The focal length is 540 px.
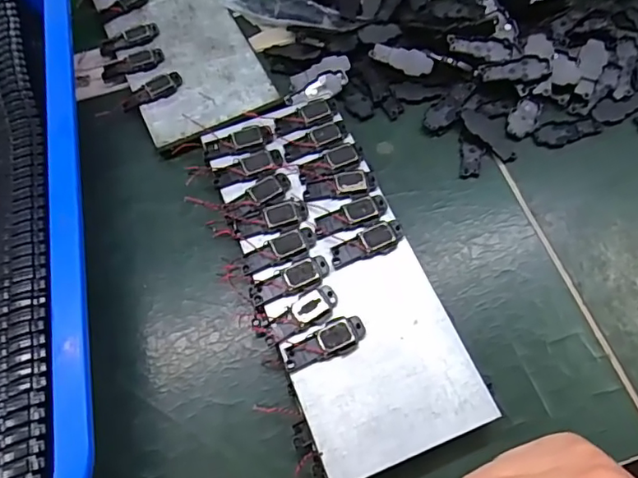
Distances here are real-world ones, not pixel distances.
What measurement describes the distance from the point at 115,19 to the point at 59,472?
0.29 m

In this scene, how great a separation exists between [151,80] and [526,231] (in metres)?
0.24

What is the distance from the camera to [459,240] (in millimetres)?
290

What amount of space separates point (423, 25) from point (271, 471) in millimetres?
274

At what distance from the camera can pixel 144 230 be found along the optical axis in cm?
30.1

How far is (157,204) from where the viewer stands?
31.0 cm

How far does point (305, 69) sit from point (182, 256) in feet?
0.46

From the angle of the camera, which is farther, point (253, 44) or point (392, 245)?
point (253, 44)

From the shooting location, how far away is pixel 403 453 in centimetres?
22.9

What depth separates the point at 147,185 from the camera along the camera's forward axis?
31.6 cm

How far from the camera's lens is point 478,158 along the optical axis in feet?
1.02

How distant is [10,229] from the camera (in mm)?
266

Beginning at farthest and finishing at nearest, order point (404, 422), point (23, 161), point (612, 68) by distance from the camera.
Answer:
point (612, 68), point (23, 161), point (404, 422)

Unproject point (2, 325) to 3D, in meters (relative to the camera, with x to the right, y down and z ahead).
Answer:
(-0.143, 0.039, 0.245)

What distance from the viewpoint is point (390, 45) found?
338 millimetres

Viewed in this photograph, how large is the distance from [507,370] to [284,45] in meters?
0.24

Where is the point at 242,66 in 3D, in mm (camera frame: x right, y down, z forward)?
(-48, -110, 342)

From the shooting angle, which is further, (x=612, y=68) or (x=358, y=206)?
(x=612, y=68)

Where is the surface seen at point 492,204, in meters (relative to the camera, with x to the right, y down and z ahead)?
(0.097, -0.019, 0.299)

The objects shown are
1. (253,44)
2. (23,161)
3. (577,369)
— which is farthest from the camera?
(253,44)

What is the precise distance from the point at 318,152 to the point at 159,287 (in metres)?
0.11

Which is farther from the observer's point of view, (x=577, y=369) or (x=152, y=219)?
(x=152, y=219)

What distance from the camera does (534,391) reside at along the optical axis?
0.25 m
